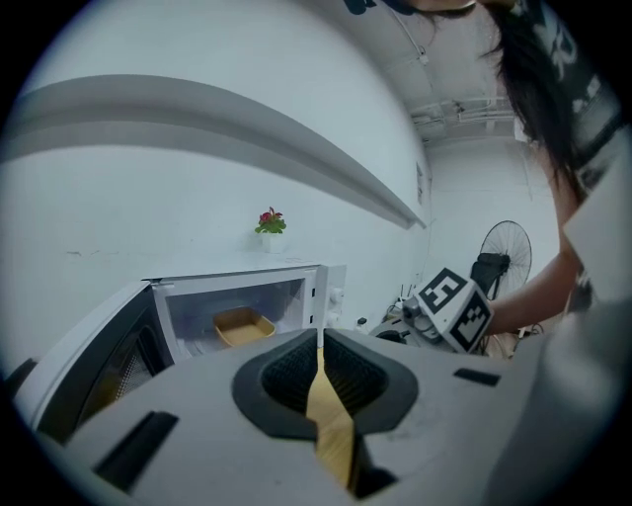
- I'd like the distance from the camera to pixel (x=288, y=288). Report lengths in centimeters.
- about 40.1 cm
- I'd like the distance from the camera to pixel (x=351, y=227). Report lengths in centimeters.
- about 99.1 cm
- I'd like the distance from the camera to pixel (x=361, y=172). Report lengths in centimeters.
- about 82.0 cm
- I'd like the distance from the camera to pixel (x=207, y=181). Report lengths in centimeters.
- about 42.4 cm
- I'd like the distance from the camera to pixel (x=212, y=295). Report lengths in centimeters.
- about 43.8 cm
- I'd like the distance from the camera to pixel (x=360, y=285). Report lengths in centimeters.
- about 115.2 cm
